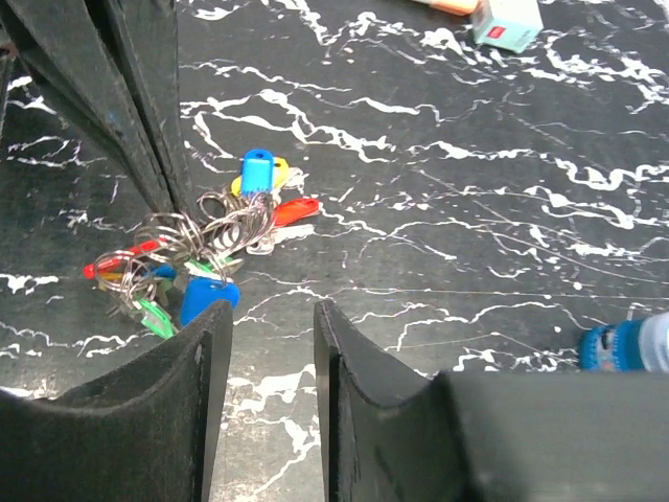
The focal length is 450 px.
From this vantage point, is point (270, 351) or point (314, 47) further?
point (314, 47)

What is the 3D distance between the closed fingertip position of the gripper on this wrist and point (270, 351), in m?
0.150

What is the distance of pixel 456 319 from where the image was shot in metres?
0.348

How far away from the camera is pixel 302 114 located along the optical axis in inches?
14.20

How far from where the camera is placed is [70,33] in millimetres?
120

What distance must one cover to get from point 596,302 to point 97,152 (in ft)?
1.351

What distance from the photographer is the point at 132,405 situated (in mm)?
59

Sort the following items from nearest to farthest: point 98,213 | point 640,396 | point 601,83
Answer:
point 640,396 < point 98,213 < point 601,83

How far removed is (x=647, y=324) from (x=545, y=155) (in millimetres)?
178

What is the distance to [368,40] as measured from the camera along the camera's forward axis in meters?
0.413

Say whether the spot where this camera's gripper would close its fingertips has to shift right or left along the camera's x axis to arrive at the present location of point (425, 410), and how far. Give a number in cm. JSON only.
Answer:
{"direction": "right", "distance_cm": 3.0}

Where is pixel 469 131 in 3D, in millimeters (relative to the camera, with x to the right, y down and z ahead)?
(120, -107, 418)

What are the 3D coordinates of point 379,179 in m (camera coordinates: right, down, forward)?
(0.035, -0.057, 0.366)

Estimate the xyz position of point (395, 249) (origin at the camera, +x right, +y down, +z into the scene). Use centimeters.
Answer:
(4.5, -0.1, 34.9)

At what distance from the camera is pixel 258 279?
0.993ft

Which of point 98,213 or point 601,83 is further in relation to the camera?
point 601,83

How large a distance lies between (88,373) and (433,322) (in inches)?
9.18

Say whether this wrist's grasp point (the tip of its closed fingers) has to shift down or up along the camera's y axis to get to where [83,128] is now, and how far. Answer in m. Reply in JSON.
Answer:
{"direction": "up", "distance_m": 0.067}

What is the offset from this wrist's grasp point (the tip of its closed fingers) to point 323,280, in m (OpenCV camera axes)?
(0.013, 0.002, 0.172)

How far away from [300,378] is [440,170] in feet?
0.691

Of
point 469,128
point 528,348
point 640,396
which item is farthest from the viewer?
point 469,128

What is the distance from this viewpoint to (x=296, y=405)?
0.285 metres

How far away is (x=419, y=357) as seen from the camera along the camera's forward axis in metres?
0.327

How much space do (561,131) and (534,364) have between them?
23.9cm

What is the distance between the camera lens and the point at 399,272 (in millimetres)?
344

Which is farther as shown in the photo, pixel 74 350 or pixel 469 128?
pixel 469 128

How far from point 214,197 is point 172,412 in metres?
0.241
